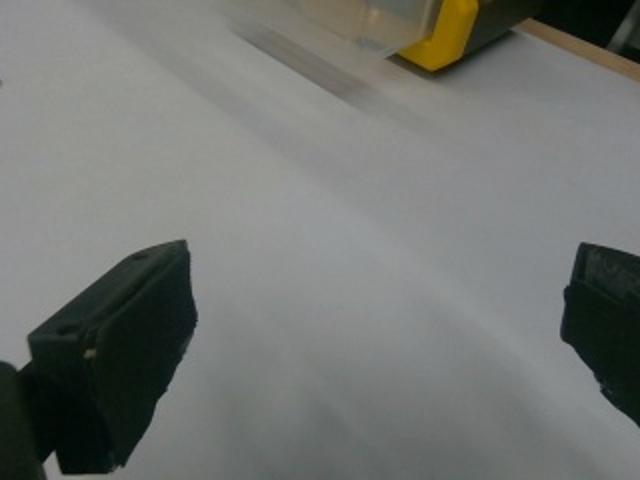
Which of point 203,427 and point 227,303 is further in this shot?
point 227,303

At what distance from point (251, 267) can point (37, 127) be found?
0.456ft

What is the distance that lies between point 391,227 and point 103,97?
17.5 cm

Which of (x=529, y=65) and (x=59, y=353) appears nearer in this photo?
(x=59, y=353)

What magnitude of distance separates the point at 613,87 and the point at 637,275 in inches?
12.84

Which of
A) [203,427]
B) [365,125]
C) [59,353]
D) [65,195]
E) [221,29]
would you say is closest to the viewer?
[59,353]

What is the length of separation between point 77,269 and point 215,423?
82mm

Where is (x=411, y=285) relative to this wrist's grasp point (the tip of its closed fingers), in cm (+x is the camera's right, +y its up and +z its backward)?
(2.6, -1.2, -6.8)

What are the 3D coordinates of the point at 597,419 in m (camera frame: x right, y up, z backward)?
(0.098, -0.063, -0.149)

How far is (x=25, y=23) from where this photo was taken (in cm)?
28.6

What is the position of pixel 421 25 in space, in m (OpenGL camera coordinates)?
(0.062, 0.131, -0.261)

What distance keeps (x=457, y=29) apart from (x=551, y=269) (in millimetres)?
159

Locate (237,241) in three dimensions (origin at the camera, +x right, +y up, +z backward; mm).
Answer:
(-35, 0, -186)

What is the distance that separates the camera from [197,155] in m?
0.22

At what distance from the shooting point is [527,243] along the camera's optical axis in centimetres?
20.3

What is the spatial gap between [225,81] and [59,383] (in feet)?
0.78

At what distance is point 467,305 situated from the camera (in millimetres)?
176

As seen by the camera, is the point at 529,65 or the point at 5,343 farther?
the point at 529,65

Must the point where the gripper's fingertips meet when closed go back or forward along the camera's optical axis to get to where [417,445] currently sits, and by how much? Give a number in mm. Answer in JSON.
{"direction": "forward", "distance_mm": 26}

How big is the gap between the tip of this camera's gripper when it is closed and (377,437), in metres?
0.06

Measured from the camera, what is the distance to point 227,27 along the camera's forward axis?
314mm

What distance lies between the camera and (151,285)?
73 mm

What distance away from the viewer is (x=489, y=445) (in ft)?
0.46

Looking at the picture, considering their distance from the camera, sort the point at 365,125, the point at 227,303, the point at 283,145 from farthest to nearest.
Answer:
the point at 365,125 > the point at 283,145 > the point at 227,303

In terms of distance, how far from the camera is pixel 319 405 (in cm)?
14.4

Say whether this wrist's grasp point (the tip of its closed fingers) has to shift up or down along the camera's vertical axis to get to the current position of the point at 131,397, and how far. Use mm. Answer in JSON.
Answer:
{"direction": "down", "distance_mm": 18}

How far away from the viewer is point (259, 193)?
8.12 inches
